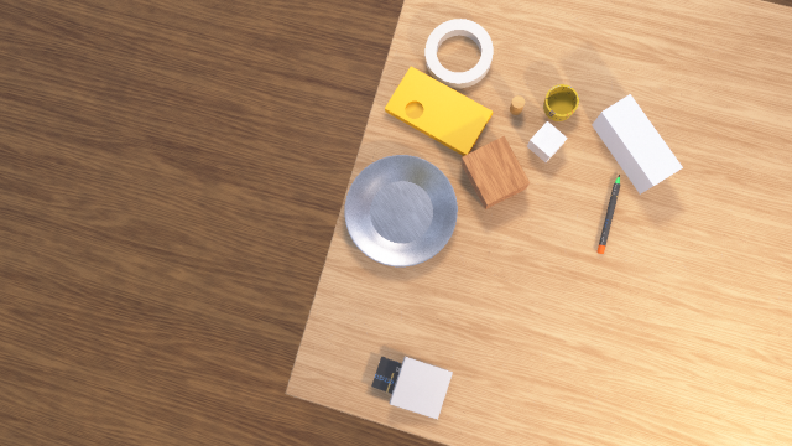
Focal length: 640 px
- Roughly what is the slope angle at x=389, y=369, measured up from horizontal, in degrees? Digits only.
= 0
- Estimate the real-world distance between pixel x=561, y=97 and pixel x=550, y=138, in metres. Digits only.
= 0.092
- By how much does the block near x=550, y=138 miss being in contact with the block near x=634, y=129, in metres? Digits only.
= 0.059
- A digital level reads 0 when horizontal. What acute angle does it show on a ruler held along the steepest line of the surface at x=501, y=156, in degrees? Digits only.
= 0
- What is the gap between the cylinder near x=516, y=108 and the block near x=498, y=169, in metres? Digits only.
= 0.054
